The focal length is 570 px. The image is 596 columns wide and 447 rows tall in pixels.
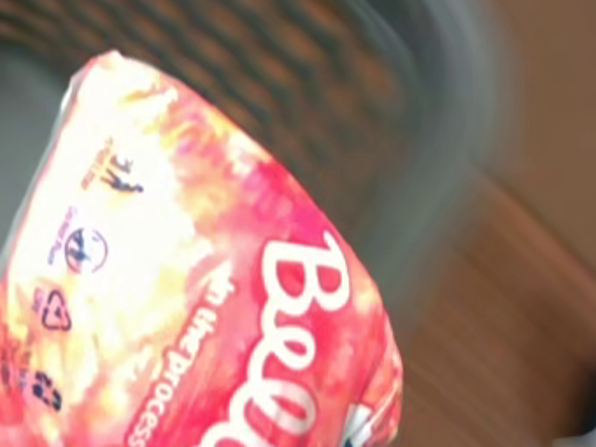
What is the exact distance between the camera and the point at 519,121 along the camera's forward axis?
0.559 meters

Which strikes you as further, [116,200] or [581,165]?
[581,165]

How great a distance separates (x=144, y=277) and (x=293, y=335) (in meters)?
0.019

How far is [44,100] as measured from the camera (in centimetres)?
40.1

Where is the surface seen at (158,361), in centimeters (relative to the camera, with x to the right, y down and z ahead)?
(-1.6, 1.6, 6.4)

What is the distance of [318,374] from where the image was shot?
68 mm

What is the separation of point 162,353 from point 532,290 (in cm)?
59.9

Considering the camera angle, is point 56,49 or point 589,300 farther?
point 589,300

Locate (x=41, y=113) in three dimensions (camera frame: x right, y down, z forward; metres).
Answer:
(-0.187, -0.081, 0.398)

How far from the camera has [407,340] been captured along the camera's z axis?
52.4cm

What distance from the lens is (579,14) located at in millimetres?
462

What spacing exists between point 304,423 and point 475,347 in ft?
1.724

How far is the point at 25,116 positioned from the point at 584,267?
0.571 m

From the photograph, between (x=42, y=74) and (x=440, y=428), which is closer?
(x=42, y=74)

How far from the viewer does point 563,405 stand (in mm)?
584

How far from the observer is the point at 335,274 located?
0.245ft

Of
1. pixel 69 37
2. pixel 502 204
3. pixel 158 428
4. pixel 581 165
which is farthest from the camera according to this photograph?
pixel 502 204

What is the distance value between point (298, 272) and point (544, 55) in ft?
1.609

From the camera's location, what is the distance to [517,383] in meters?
0.566

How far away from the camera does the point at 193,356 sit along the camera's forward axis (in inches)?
2.51

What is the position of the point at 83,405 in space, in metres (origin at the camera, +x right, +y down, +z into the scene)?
(-0.026, 0.022, 0.065)

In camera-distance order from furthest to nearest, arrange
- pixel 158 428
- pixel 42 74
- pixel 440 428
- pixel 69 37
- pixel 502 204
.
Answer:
pixel 502 204, pixel 440 428, pixel 42 74, pixel 69 37, pixel 158 428
